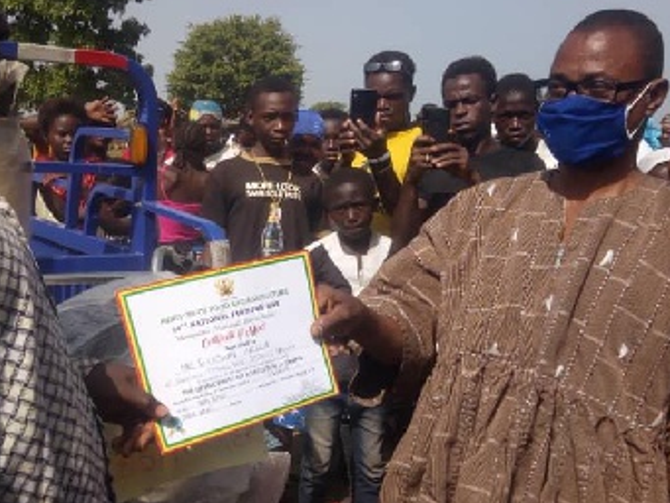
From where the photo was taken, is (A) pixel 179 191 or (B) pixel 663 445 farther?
(A) pixel 179 191

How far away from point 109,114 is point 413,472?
15.8ft

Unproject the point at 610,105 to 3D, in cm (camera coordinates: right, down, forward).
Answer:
(58, -31, 197)

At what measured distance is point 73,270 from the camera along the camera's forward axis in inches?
134

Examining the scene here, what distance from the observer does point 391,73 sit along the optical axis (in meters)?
4.71

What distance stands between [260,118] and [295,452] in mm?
1867

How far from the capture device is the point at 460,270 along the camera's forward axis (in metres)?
2.13

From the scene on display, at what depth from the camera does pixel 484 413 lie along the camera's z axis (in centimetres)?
193

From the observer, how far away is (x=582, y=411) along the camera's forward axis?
1.84m

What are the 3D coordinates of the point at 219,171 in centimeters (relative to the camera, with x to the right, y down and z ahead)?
(-63, -43, 482)

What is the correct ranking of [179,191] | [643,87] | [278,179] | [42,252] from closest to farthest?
[643,87] → [42,252] → [278,179] → [179,191]

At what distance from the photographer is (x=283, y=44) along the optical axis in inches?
2078

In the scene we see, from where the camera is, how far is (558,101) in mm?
1998

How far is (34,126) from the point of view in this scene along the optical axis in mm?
6620

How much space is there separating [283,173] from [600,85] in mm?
2991

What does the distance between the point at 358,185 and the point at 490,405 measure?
243 centimetres

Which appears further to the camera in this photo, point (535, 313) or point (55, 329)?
point (535, 313)

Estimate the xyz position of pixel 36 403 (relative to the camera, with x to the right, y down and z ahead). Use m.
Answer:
(-0.40, 0.21, 1.17)

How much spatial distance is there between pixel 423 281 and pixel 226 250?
1394mm

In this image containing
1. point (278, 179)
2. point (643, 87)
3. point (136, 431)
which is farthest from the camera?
point (278, 179)

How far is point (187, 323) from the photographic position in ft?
5.77

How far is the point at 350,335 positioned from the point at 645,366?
633mm

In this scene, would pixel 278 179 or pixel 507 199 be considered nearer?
pixel 507 199
